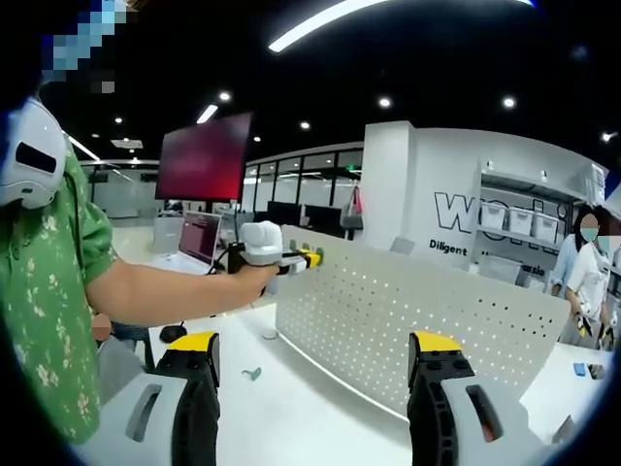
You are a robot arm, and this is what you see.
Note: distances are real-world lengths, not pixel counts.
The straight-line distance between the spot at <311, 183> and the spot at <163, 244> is 3.48 m.
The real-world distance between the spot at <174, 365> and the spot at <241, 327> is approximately 0.66 m.
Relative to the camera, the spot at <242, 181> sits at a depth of 0.67 m.
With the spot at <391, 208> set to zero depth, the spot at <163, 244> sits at 0.77 m.
